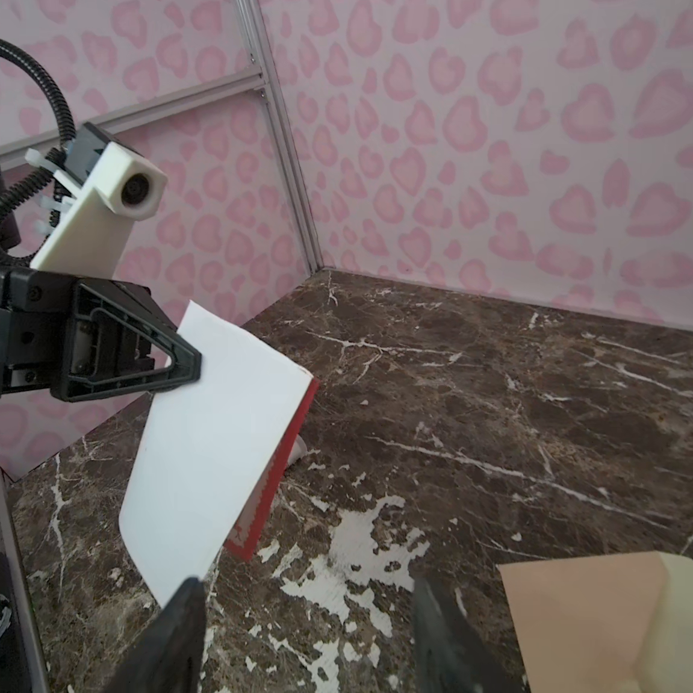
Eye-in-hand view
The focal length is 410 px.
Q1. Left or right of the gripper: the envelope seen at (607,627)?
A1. I'd say right.

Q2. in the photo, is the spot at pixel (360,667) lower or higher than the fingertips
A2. The spot at pixel (360,667) is lower in the photo.

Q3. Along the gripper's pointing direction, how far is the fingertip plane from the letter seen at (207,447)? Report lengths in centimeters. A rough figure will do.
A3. Around 10 centimeters to go.

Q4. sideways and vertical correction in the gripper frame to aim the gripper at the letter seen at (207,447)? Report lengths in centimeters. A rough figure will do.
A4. The alignment correction needed for the letter seen at (207,447) in the end effector's frame is 5 centimeters to the left and 6 centimeters down.

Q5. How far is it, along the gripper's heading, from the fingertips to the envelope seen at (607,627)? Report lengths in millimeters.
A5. 98 millimeters along the approach axis.

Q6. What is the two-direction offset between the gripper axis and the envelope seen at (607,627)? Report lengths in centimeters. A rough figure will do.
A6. Move 21 centimeters to the right and 21 centimeters down.

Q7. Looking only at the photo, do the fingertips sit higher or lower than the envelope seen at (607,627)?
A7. The fingertips are higher in the photo.

